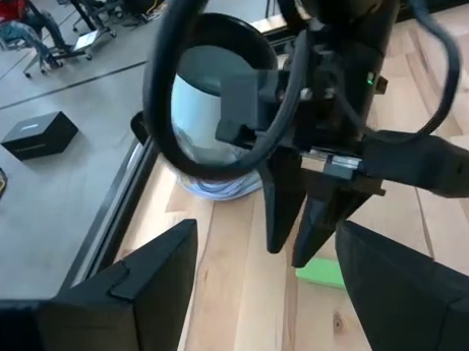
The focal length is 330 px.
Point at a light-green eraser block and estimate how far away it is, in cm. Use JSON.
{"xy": [320, 272], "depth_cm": 30.9}
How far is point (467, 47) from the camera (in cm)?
43.9
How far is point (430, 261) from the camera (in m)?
0.074
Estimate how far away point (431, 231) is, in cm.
30.0
